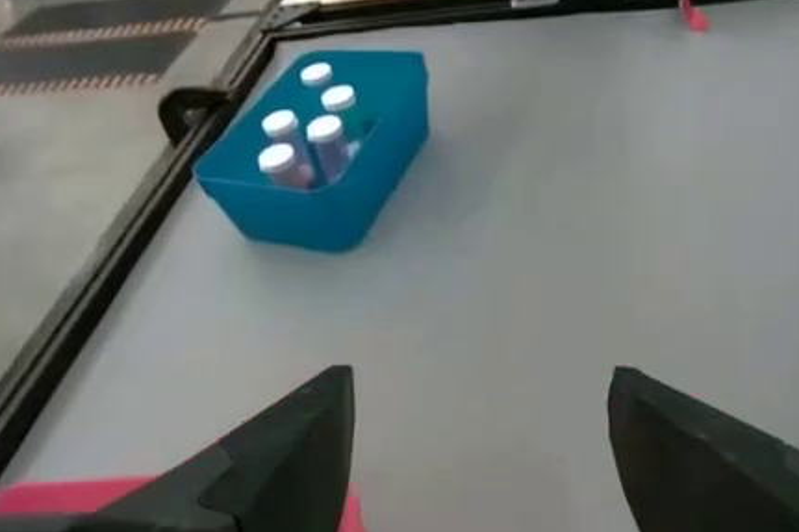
Query: Judging by the camera view, is the white cap seen at (325,126) farther away than 200 millimetres from the gripper's fingertips, straight-line?
Result: Yes.
Query: Would the teal bin seen at (321,217) be close enough for the gripper if its fingertips can move just 600 millimetres?
Result: Yes.
